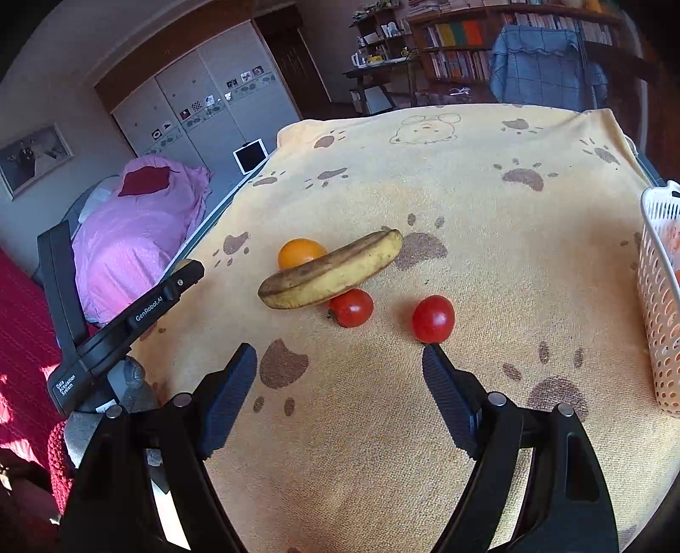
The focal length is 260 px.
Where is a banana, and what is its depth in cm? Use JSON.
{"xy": [327, 277], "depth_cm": 16.0}
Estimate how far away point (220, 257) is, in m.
0.32
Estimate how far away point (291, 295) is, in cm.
16.6
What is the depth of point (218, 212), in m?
0.45
